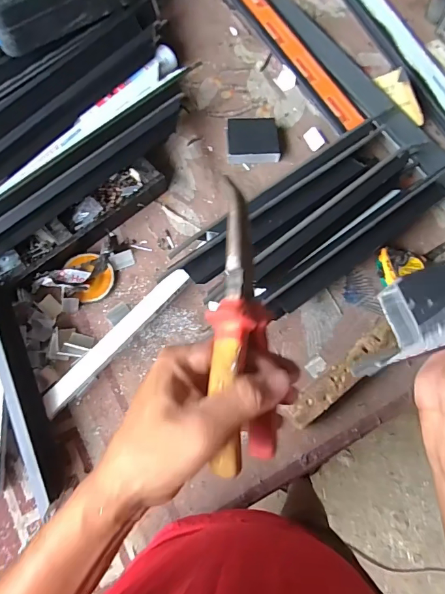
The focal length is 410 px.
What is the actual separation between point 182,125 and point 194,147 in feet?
0.179

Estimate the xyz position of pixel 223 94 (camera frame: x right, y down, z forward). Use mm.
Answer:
(2, -373, 760)

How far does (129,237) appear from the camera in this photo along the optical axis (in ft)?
2.217

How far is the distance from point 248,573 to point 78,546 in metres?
0.140

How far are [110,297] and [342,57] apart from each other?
597mm

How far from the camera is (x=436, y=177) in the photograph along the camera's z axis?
0.653 meters

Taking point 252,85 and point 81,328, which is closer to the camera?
point 81,328

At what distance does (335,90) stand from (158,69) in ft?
1.007

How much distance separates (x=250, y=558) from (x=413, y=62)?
0.841 metres

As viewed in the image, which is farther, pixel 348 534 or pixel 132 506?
pixel 348 534

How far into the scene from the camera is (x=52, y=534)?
0.812 feet

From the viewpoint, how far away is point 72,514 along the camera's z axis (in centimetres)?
24.5

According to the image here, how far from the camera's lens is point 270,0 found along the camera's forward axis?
78.5 cm

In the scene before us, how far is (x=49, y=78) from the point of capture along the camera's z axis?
0.687m

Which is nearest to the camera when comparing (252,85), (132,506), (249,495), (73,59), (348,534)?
(132,506)

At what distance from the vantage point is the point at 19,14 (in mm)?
641

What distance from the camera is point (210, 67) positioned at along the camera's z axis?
30.58 inches

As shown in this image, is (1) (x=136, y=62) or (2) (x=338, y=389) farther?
(1) (x=136, y=62)

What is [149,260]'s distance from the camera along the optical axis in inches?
26.25

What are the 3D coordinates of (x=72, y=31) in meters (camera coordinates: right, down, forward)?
(-0.256, -0.452, 0.704)

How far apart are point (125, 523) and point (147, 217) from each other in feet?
1.685

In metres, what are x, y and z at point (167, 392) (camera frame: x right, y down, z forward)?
(-0.034, 0.059, 0.255)

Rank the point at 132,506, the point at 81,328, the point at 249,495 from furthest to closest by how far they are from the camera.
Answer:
the point at 81,328, the point at 249,495, the point at 132,506
